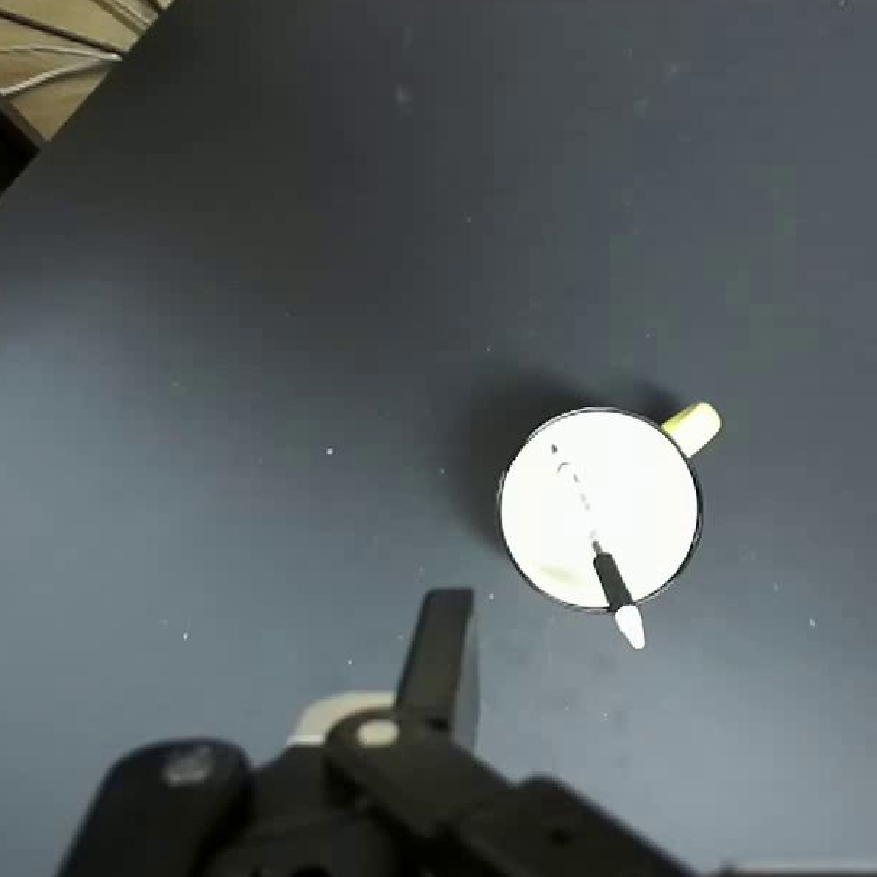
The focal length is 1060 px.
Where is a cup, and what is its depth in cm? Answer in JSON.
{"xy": [599, 484], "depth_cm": 49.7}
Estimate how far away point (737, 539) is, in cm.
58.8
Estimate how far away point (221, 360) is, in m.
0.557
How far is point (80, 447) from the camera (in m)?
0.548
